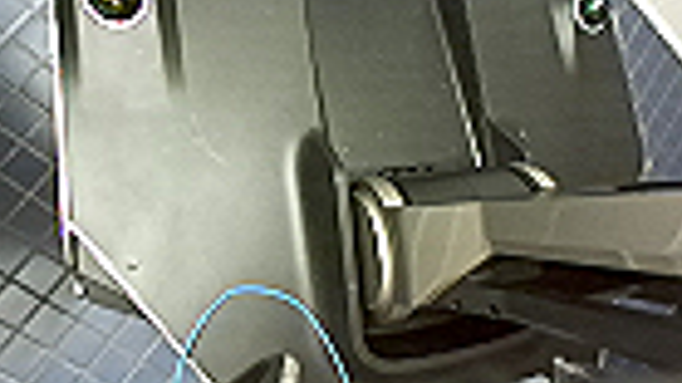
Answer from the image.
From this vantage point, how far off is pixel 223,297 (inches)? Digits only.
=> 14.1
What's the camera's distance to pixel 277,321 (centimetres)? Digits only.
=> 37.6
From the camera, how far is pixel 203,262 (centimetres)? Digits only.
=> 37.0
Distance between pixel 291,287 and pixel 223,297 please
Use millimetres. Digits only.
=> 61
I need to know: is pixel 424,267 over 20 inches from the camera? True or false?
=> false
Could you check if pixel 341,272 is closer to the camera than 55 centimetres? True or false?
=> true
